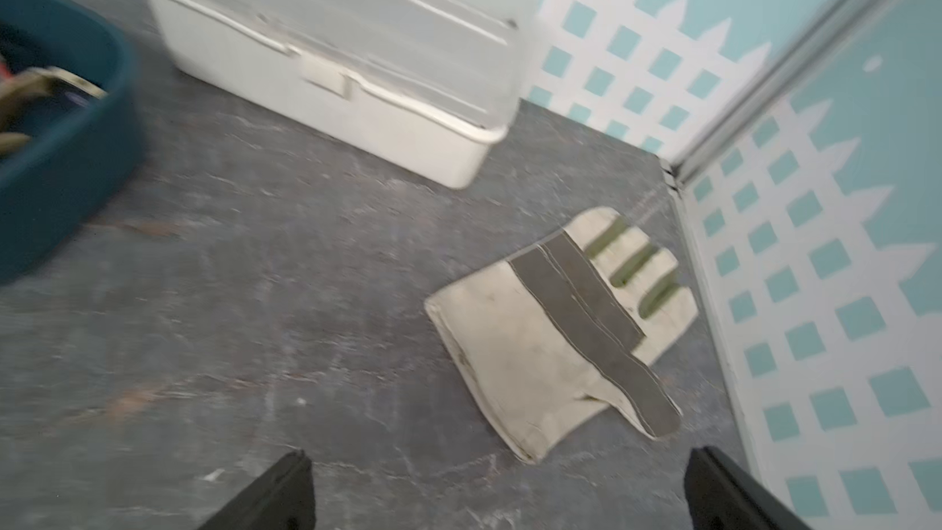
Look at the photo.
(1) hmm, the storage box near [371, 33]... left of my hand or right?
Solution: Left
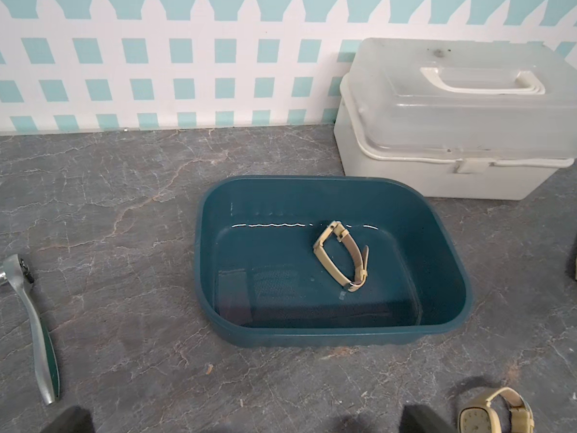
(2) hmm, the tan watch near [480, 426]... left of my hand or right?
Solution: Right
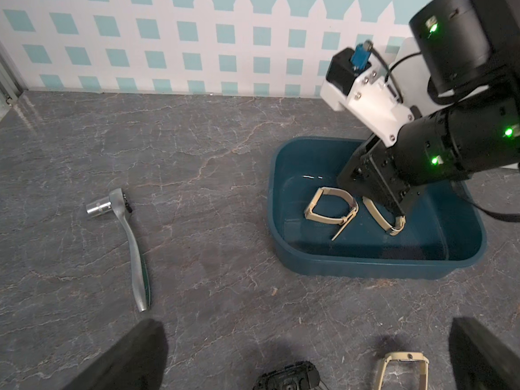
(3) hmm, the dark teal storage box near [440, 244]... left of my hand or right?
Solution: Right
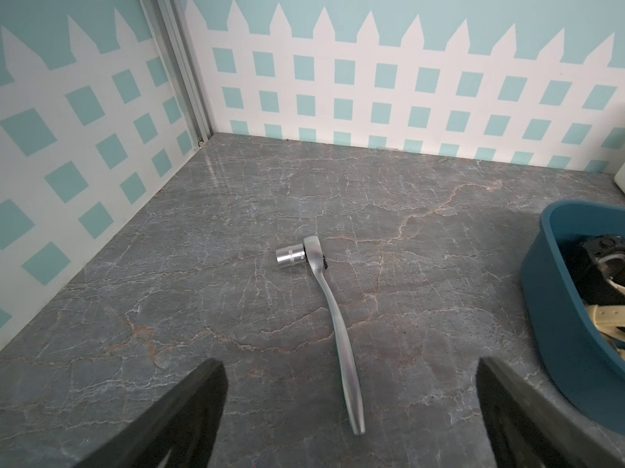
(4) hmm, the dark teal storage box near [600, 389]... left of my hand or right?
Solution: Right
